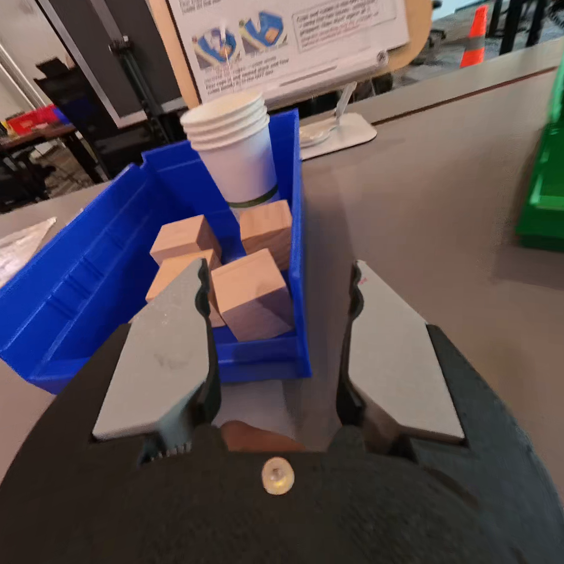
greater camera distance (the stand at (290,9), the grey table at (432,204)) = the stand
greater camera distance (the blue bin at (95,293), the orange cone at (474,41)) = the orange cone
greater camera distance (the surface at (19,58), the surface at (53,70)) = the surface at (19,58)
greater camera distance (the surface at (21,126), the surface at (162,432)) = the surface at (21,126)
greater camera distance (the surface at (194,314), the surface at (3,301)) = the surface at (3,301)
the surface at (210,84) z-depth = 37.5 cm
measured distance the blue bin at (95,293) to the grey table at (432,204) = 34.8 cm
